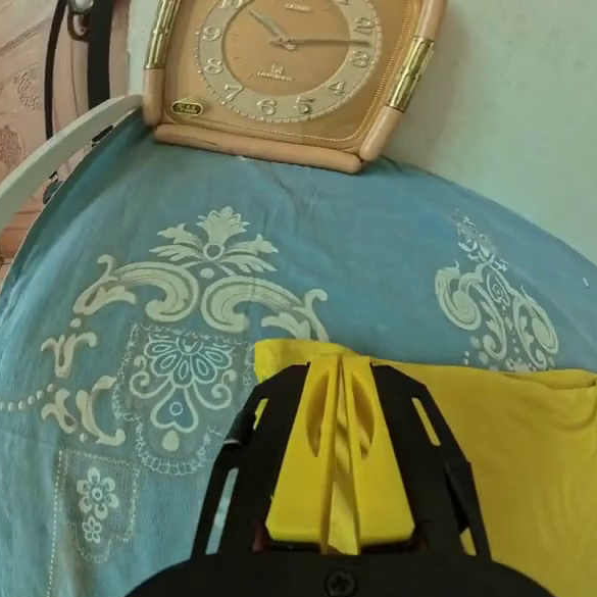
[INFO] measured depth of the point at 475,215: 0.549m
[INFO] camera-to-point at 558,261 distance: 0.560m
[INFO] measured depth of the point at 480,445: 0.247m
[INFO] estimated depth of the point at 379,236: 0.426m
